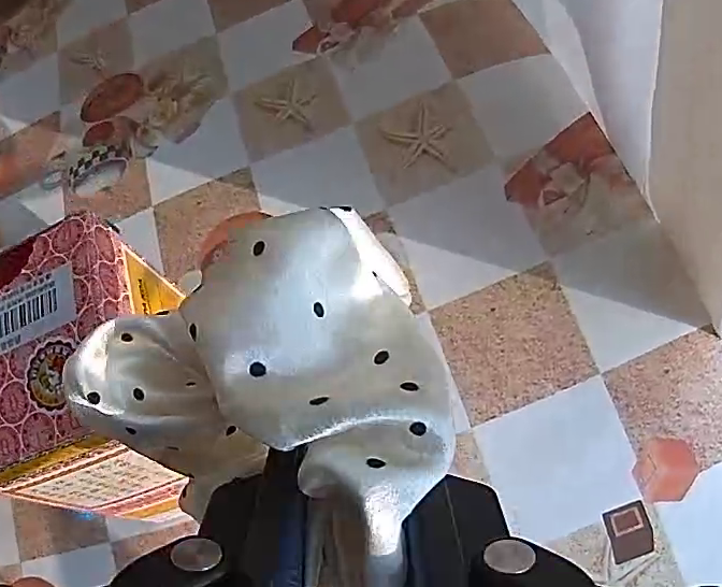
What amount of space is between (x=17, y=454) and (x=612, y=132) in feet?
1.004

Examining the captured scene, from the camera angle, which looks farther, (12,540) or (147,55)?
(147,55)

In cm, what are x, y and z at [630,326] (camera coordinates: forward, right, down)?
(30.1, 12.9, 1.7)

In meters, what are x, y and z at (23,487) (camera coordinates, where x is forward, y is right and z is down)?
(0.203, -0.117, 0.069)

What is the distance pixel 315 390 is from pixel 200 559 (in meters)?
0.035

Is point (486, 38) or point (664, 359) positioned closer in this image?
point (664, 359)

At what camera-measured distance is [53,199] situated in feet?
1.354

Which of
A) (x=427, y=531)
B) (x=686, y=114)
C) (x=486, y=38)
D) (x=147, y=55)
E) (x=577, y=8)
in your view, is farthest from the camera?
(x=147, y=55)

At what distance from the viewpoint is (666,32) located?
0.184 meters

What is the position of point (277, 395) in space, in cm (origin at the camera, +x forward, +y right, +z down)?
(10.5, -1.3, 1.6)

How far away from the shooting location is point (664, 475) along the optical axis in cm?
27.2

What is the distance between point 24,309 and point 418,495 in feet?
0.513

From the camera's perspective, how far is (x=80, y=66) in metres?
0.458

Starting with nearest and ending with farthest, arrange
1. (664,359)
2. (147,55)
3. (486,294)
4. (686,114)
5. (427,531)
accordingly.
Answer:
(427,531) → (686,114) → (664,359) → (486,294) → (147,55)

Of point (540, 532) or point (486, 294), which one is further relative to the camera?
point (486, 294)

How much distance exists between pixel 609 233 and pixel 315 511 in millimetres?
266

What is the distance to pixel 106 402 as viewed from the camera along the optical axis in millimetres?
116

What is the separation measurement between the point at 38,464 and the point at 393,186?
0.782ft

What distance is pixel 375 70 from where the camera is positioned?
0.392 meters

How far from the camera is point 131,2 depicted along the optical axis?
1.542 feet

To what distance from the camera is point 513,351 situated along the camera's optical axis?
31.1 centimetres

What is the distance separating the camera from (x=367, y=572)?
3.63 inches
